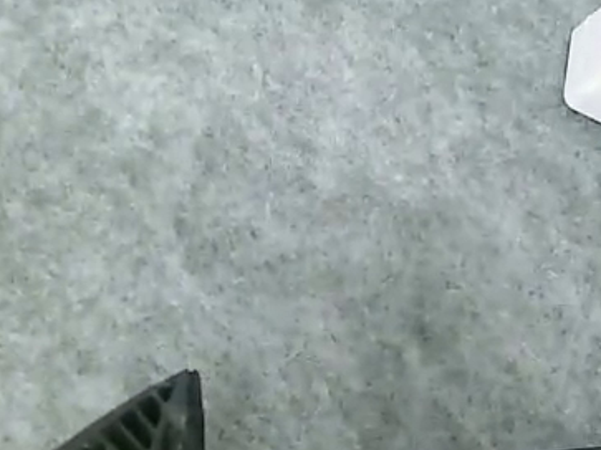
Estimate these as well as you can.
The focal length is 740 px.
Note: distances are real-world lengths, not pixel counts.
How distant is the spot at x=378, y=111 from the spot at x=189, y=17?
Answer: 52 millimetres
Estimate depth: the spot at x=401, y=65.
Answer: 203 millimetres
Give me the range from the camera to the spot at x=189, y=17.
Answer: 185 millimetres
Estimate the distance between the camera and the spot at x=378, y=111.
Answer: 194 millimetres
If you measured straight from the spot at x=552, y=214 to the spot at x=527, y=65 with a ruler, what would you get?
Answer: 45 millimetres
